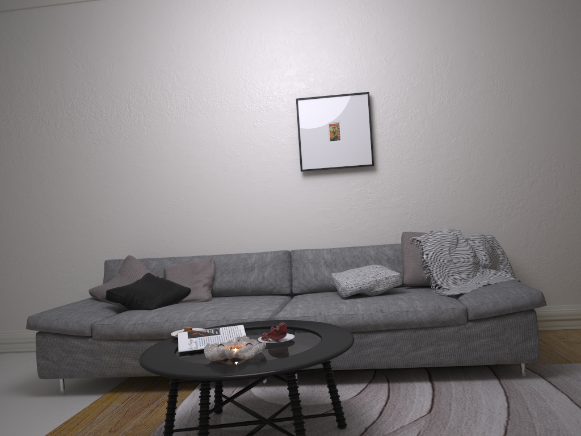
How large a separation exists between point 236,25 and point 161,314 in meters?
2.38

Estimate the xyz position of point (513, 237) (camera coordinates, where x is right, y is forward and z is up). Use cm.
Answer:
(155, 385, -15)

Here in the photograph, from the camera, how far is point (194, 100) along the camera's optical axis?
13.5 feet

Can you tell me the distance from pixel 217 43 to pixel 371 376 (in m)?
2.84

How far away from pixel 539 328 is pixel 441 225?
1.07 m

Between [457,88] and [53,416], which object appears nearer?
[53,416]

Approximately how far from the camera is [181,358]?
211cm

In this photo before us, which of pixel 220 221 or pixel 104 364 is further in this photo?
pixel 220 221

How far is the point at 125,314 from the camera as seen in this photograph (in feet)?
10.3

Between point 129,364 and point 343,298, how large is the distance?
1.35 metres

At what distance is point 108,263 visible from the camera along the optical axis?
12.8ft

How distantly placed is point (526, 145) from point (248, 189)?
2.19 metres

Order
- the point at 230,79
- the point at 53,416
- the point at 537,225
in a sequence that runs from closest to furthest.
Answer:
1. the point at 53,416
2. the point at 537,225
3. the point at 230,79

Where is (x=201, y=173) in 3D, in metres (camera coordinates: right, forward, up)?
(-0.90, 4.12, 0.37)

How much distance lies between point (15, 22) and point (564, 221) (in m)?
4.77

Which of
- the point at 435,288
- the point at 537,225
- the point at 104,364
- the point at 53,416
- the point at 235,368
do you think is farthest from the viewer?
the point at 537,225

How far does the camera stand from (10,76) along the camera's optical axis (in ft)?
14.1

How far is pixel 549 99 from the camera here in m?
3.81

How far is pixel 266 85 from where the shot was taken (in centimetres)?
405

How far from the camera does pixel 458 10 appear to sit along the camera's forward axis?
3.87 m

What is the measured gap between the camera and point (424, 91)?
3.91m

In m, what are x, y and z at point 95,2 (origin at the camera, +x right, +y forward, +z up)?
(-1.80, 4.20, 1.80)

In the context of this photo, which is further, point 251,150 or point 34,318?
point 251,150
